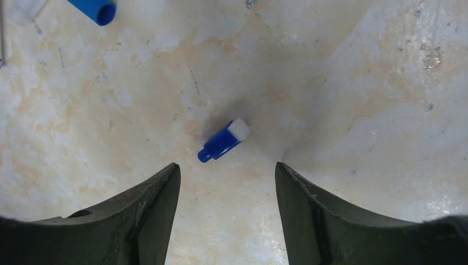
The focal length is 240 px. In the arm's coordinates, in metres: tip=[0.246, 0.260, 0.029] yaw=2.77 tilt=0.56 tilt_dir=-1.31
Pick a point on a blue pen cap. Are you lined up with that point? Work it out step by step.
Blue pen cap: at (93, 11)
Spot straight below the gripper: (235, 155)
Gap right in the image ≈ -0.079 m
Gap up in the image ≈ 0.086 m
Image right, in the arm's axes = (cos(yaw), sin(yaw)) = (cos(2.77), sin(2.77)) = (-0.932, 0.363)
Image up, in the arm's axes = (-sin(yaw), cos(yaw)) = (-0.363, -0.932)
Move = gap right × image right + gap up × image up = -0.079 × (-0.932, 0.363) + 0.086 × (-0.363, -0.932) = (0.042, -0.109) m
Target = tip + move = (0.246, 0.260) + (0.042, -0.109) = (0.288, 0.151) m
Distance to move = √(0.042² + (-0.109)²) = 0.117 m
Lined up (within 0.02 m)? 0.117 ≥ 0.02, so no
